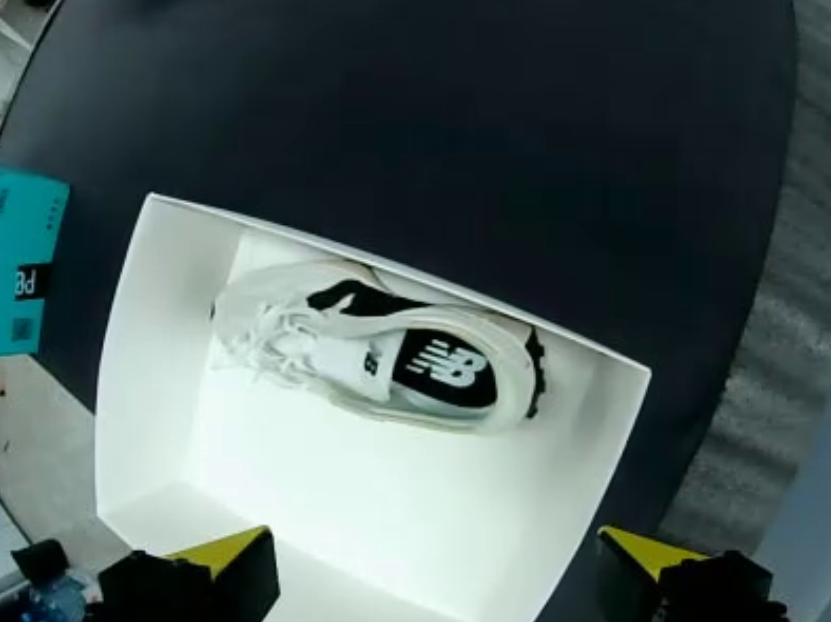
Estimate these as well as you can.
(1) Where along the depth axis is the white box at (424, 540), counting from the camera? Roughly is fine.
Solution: Roughly 40 centimetres.
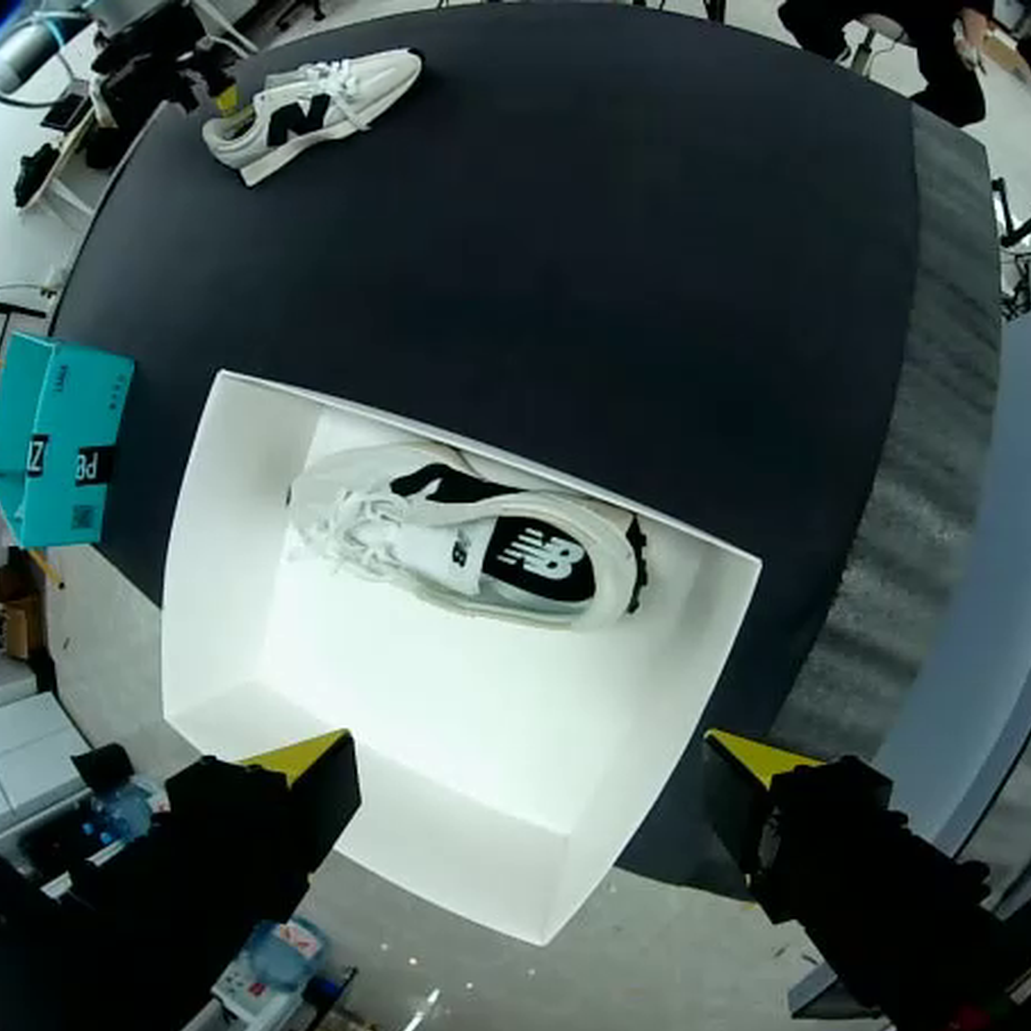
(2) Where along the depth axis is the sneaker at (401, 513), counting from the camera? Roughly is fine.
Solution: Roughly 32 centimetres.
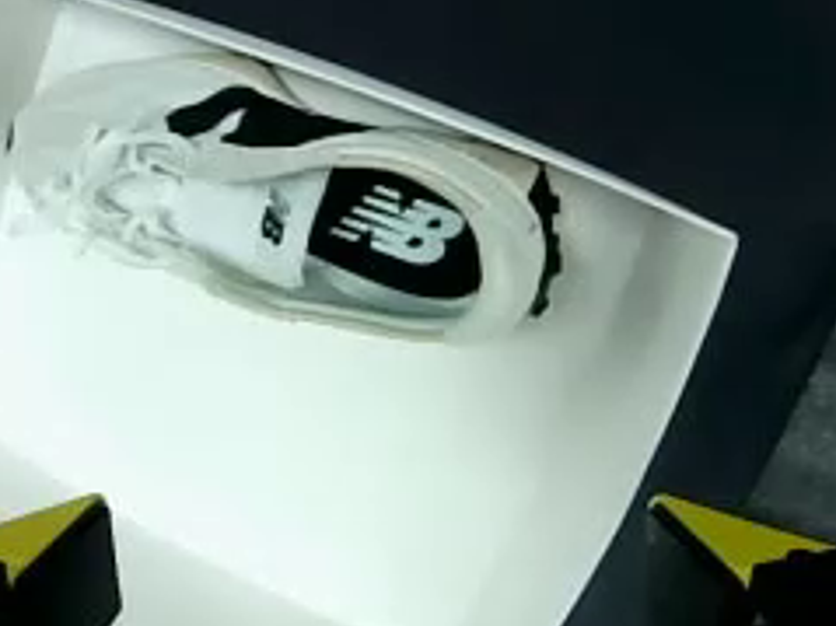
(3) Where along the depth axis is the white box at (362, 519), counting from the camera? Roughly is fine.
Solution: Roughly 40 centimetres.
